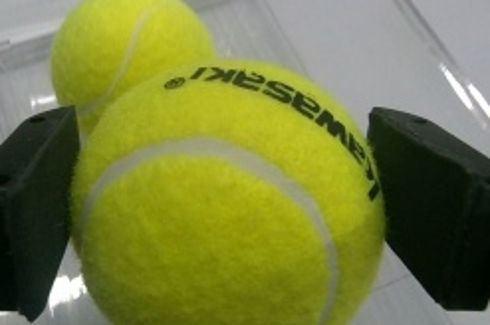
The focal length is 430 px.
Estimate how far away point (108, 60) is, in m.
0.149
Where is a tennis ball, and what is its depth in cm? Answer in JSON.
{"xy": [131, 32], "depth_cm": 14.8}
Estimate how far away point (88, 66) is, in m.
0.152
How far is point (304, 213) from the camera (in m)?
0.074
